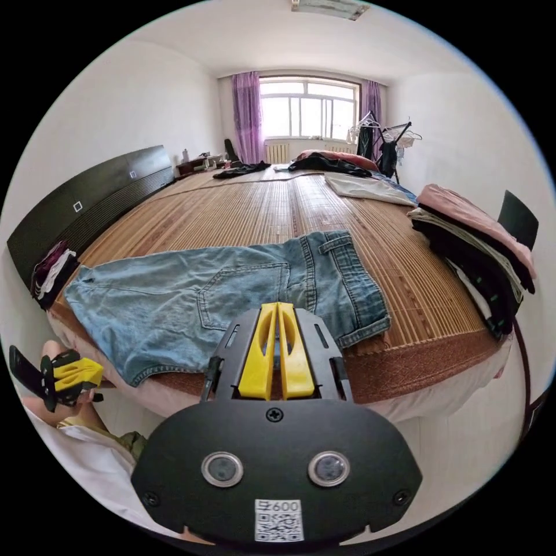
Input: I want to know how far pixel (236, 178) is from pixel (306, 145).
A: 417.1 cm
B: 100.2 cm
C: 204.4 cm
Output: A
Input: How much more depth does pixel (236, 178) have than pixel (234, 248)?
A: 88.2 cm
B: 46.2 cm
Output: A
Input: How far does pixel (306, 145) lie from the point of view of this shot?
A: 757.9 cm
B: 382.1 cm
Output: B
